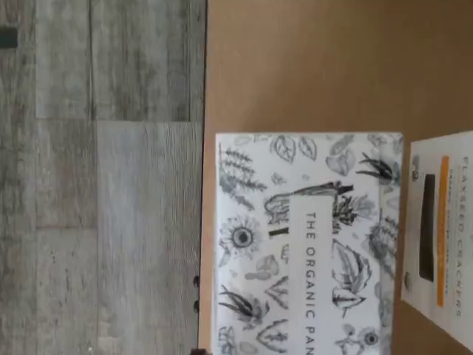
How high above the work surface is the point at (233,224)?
18.2 cm
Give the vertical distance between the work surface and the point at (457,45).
0.0 cm
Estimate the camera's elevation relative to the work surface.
33.2 cm
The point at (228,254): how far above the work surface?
18.2 cm
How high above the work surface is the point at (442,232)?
6.2 cm
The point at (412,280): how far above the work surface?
2.1 cm
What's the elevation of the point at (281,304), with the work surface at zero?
18.6 cm
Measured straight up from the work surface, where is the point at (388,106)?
0.0 cm
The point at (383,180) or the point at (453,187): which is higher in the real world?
the point at (383,180)
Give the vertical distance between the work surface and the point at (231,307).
18.3 cm
